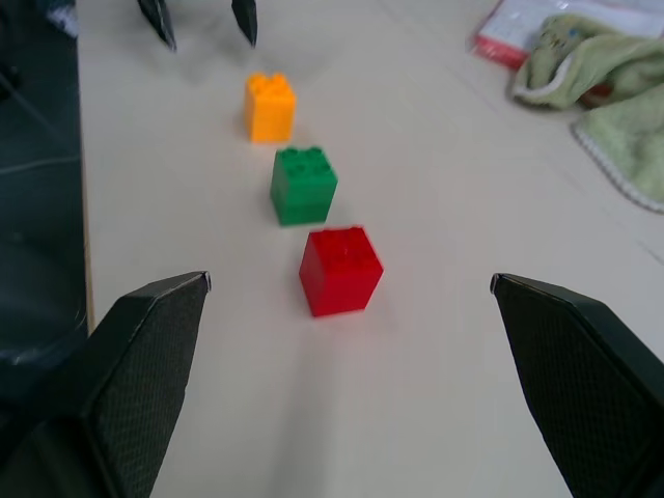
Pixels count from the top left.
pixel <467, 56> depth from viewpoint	51.0 centimeters
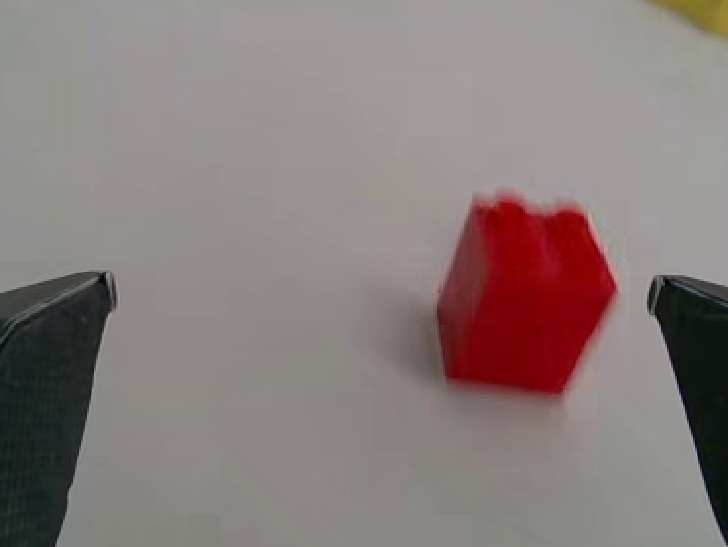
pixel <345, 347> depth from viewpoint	19.0 centimeters
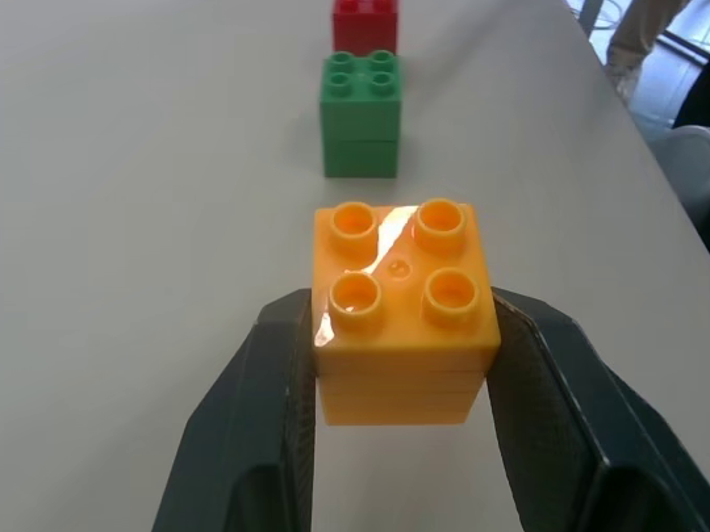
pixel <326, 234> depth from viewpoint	10.0 centimeters
